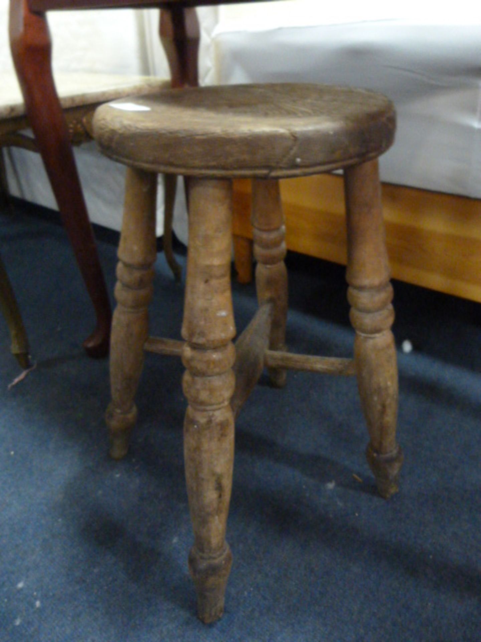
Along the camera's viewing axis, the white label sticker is 0.93 metres out.
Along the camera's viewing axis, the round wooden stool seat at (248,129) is 0.81 metres out.
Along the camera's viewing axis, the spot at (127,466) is 1.22 metres out.
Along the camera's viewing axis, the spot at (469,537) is 1.08 metres out.
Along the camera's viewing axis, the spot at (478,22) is 1.14 metres out.
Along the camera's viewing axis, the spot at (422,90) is 1.23 metres out.
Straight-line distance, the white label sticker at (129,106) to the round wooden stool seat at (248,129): 0.18 metres.
